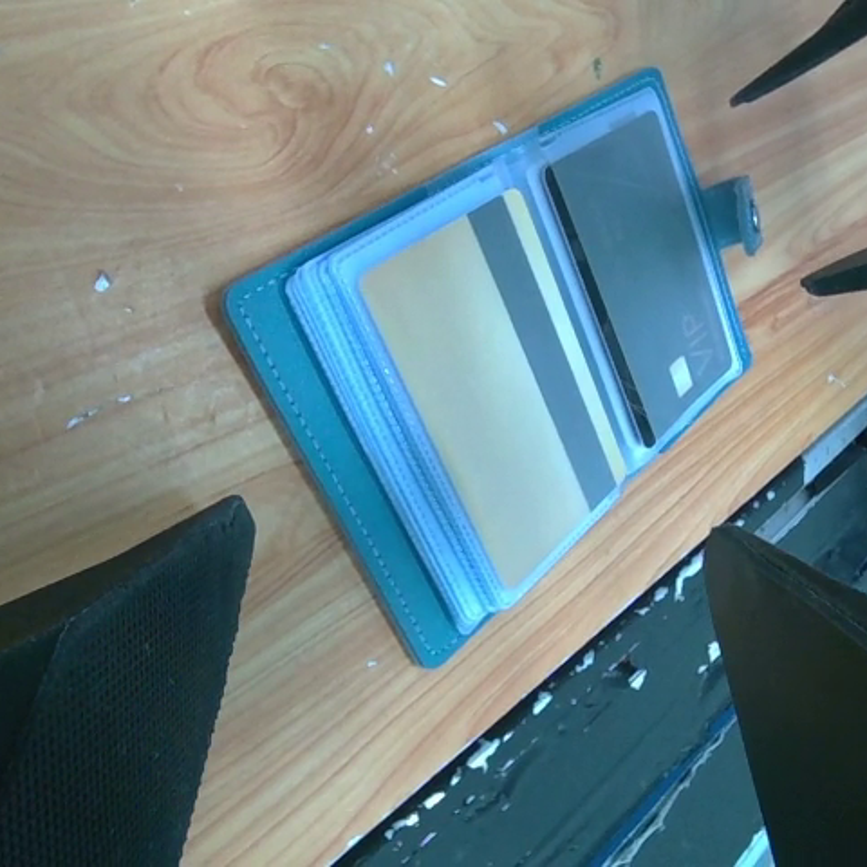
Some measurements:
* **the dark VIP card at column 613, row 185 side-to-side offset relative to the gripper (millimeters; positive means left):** -35
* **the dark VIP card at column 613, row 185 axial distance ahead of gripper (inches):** 4.4
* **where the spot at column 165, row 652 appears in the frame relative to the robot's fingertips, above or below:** below
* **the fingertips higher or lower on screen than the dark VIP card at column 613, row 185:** lower
